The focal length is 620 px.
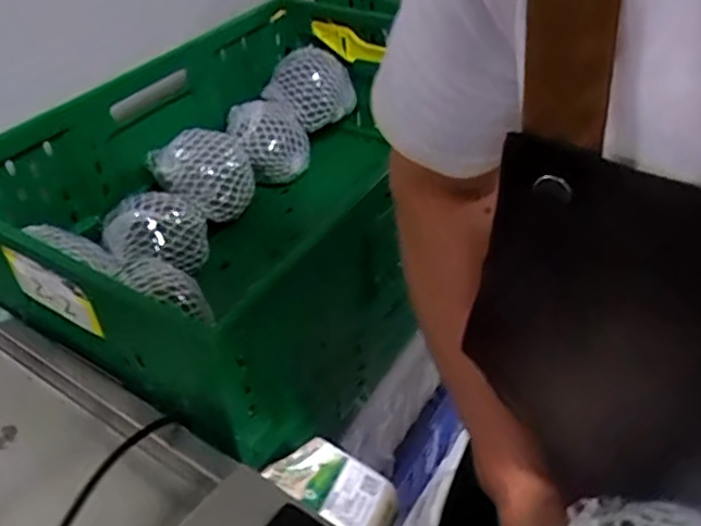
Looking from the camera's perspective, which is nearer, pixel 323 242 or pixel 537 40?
pixel 537 40

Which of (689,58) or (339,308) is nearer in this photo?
(689,58)

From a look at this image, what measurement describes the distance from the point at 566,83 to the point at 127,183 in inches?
27.91

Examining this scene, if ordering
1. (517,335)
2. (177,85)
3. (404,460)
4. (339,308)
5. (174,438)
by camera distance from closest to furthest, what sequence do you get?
(517,335) < (174,438) < (339,308) < (177,85) < (404,460)

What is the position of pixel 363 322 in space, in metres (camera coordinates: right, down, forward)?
(0.013, 0.062, 0.646)

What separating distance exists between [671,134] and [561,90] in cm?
3.9

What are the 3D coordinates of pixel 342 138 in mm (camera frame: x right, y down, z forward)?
(-13, -202, 1005)

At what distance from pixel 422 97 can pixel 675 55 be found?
14.1 centimetres

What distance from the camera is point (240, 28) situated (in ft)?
2.94

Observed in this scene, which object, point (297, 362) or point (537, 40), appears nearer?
point (537, 40)

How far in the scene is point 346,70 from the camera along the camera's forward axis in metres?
0.94

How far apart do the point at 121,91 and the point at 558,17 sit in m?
0.66

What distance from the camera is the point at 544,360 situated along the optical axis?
262 mm

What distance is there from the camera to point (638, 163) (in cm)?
21.9

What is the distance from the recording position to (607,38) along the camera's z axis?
20.4 cm

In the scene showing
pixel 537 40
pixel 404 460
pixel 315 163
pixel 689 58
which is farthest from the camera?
pixel 404 460

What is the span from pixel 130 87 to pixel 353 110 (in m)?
0.36

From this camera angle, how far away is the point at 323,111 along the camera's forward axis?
3.043 feet

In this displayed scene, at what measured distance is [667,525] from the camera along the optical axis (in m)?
0.26

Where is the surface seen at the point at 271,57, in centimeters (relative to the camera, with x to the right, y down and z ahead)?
(-12.5, -32.6, 98.0)

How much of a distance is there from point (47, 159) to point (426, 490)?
3.104 feet

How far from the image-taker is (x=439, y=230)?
37.3cm

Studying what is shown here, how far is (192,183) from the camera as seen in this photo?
0.79 m
